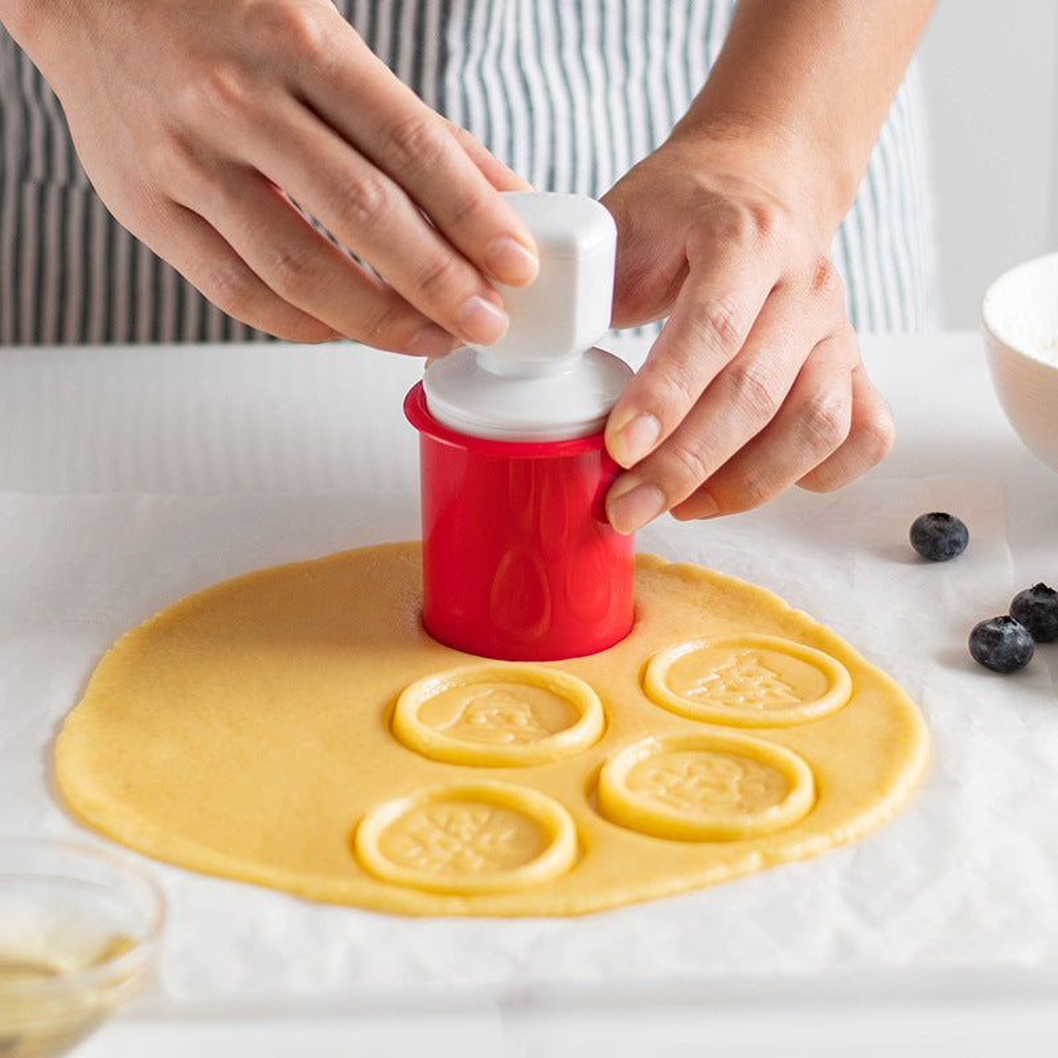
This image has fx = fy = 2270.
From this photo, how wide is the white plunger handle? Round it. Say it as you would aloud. three centimetres
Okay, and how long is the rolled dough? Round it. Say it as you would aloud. twenty-four centimetres
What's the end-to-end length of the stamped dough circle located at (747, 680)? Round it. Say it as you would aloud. six centimetres
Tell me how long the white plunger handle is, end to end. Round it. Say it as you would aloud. five centimetres
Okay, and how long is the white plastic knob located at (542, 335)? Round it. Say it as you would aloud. seven centimetres
